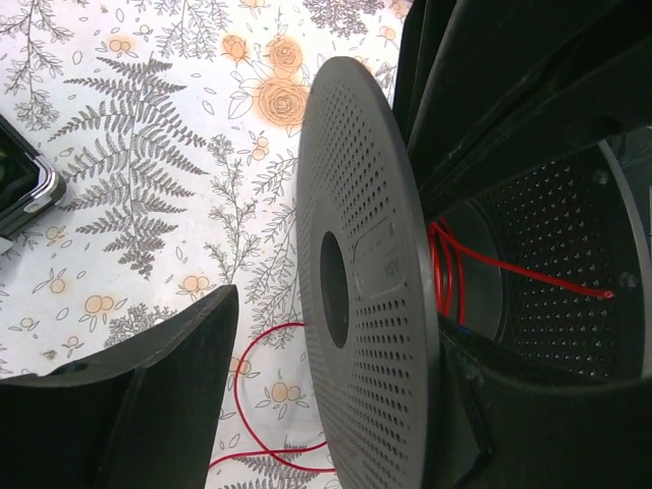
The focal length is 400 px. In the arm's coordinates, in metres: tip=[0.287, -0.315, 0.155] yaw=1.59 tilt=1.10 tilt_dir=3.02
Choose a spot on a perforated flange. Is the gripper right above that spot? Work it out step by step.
Perforated flange: at (374, 292)
Going straight down, the gripper lands at: (265, 312)
Error right in the picture ≈ 0.010 m
Error up in the picture ≈ -0.001 m
Picture right, in the arm's axes = (cos(yaw), sin(yaw)) = (cos(1.59), sin(1.59)) = (-0.019, 1.000)
Picture up, in the arm's axes = (-sin(yaw), cos(yaw)) = (-1.000, -0.019)
Move = error right · picture right + error up · picture up = 0.010 · (-0.019, 1.000) + (-0.001) · (-1.000, -0.019) = (0.001, 0.010) m
Goal = tip + move = (0.287, -0.315) + (0.001, 0.010) = (0.288, -0.305) m
Length of the move = √(0.001² + 0.010²) = 0.010 m
Lined up (within 0.02 m)? 0.010 < 0.02, so yes
